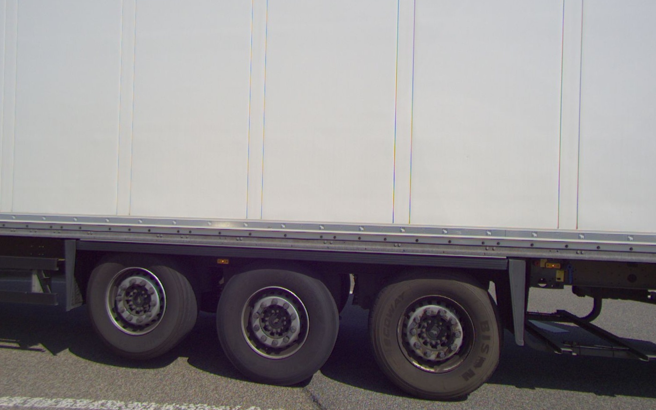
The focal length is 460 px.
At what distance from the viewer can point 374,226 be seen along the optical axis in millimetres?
3698

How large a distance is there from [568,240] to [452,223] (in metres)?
0.88

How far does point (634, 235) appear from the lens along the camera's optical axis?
3.51m

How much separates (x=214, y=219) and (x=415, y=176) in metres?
1.74

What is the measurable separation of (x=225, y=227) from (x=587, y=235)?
2897 millimetres

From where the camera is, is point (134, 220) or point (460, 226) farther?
point (134, 220)

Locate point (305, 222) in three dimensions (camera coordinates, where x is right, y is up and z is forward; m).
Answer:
(-0.19, -0.14, 3.76)

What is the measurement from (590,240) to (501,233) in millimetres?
804

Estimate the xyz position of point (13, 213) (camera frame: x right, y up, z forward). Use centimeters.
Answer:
(-299, -8, 413)

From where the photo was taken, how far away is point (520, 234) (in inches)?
143

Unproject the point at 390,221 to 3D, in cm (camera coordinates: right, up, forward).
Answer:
(54, -14, 410)

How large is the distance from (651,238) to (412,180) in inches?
67.0

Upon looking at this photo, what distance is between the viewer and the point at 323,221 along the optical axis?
375 centimetres

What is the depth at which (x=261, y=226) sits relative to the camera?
12.7 ft

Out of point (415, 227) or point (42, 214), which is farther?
point (42, 214)

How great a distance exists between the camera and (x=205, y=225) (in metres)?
4.05

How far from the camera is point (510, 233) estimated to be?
360 cm

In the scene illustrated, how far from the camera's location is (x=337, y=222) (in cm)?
374

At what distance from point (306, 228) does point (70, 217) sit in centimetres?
218

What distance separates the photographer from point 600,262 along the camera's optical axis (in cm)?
363

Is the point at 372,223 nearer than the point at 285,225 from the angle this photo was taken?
No
